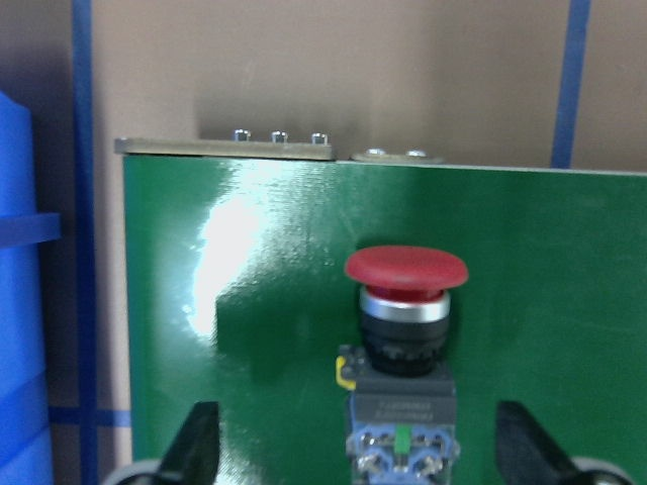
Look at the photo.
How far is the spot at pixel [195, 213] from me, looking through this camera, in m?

0.171

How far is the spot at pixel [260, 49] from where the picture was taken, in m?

0.230

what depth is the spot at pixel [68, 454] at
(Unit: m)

0.261

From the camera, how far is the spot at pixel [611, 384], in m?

0.178

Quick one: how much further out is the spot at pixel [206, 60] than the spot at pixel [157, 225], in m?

0.059

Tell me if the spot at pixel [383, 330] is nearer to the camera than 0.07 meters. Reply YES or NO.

NO

